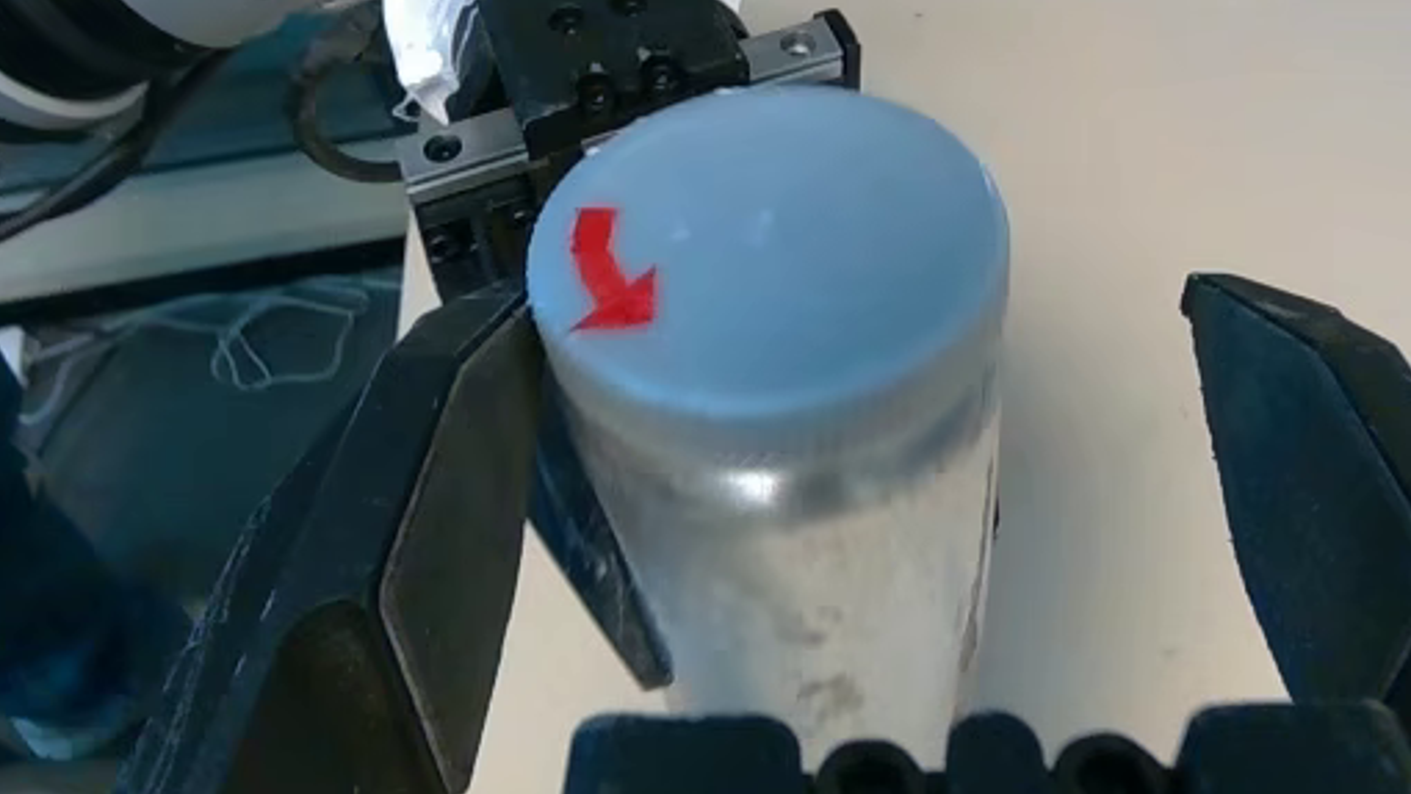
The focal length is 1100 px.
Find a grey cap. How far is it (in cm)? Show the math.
Location: (817, 231)
Edge pixels: (529, 289), (1004, 258)
Size in the image = sqrt((1004 - 529)^2 + (289 - 258)^2) = 476 px
Actual size ≈ 4.9 cm
Depth = focal length * actual size / size in the image = 1100 * 4.9 / 476 = 11.3 cm
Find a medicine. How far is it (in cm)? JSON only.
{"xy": [767, 272], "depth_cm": 11.3}
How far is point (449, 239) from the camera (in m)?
0.164
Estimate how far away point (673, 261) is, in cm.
11.6
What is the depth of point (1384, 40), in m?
0.472
